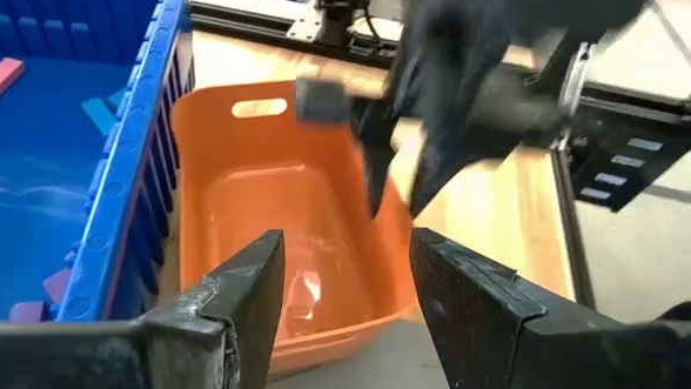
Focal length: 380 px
[request] Hit the blue bin seen at (x=54, y=189) from its right side, as seen in the image: would it move toward the picture's middle?
[reply] no
[request] Turn this photo upside down. Is the gripper then to the left or right of the purple block seen at (x=28, y=312)?
[reply] left
[request] The purple block seen at (x=28, y=312) should sit in the middle of the final image. Trimming is not allowed, only adding canvas: which side, right or left?
[reply] left
